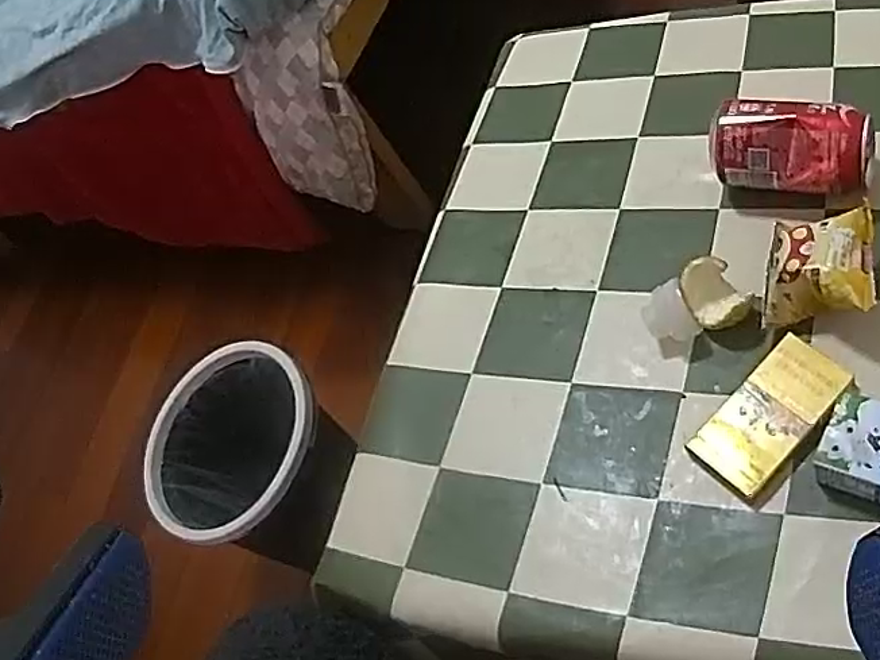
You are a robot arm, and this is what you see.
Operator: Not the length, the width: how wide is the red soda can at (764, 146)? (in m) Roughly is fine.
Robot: 0.06 m
